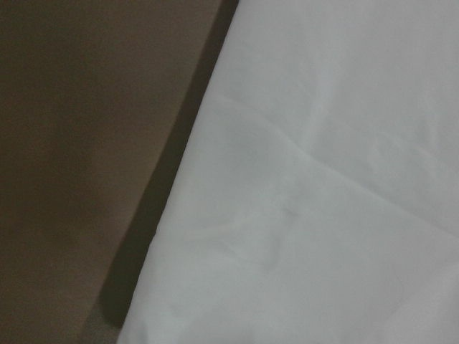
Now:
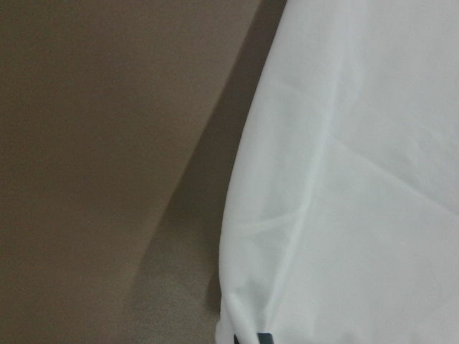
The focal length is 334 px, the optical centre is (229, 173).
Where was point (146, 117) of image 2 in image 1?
[115, 129]
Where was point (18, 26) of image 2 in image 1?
out of view
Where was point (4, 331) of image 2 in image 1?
out of view
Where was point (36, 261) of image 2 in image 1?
out of view
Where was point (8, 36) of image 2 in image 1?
out of view
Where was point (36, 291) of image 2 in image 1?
out of view
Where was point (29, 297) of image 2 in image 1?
out of view
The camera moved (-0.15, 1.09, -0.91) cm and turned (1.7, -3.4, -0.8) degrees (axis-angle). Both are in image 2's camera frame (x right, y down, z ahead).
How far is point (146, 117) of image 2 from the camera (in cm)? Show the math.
Same point in image 1: (115, 129)
Lens distortion: small
With the camera's turn undone = (115, 129) rotated by (-1.7, 3.4, 0.8) degrees = (138, 138)
Disparity in y = 138 - 117 = 21 px
Pixels from centre = 138 - 173 = -35 px
Depth = (focal length × move down - pixels from centre × move ahead) / disparity = (334 × 1.09 - (-35) × (-0.91)) / 21 = (364.06 - 31.85) / 21 = 332.21 / 21 = 15.8 cm
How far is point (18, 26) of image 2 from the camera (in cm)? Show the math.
Same point in image 1: out of view, so can't triangulate
Depth by eye ≈ 13.5 cm
